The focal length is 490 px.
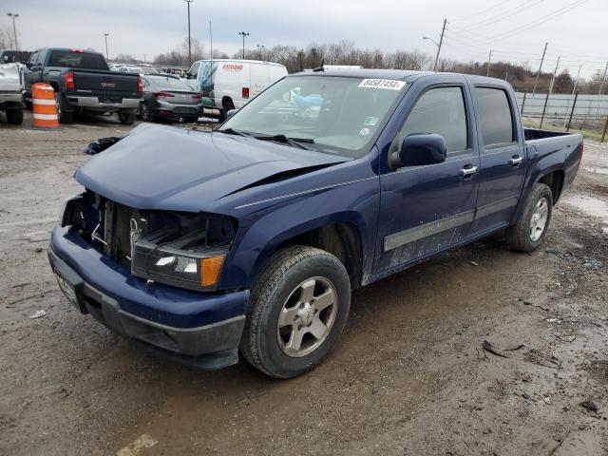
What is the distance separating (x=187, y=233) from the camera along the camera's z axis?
2.60 metres

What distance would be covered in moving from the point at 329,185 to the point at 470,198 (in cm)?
171

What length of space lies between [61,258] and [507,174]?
3.75 meters

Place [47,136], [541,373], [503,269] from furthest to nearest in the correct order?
1. [47,136]
2. [503,269]
3. [541,373]

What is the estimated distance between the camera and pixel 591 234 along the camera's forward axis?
6.51m

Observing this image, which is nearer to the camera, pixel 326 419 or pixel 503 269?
pixel 326 419

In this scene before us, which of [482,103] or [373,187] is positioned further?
[482,103]

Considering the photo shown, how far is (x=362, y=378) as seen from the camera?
10.1ft

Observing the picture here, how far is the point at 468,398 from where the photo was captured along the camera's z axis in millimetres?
2932

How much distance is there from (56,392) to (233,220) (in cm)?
146

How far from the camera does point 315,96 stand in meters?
3.88

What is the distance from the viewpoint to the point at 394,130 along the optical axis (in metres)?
3.32

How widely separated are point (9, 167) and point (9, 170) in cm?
22

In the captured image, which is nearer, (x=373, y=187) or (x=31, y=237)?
(x=373, y=187)

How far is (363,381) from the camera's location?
3045 mm

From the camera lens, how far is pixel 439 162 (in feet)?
10.9

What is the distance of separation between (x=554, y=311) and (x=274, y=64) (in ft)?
49.5

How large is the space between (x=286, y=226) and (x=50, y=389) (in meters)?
1.66

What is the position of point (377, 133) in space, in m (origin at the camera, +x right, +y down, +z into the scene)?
(0.49, -0.63, 3.30)

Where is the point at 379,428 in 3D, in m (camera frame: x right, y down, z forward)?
(0.40, 1.08, 2.63)

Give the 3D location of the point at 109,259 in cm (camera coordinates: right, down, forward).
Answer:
(-111, 18, 280)

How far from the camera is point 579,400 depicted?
9.80ft

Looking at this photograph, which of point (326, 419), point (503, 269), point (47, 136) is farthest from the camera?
point (47, 136)
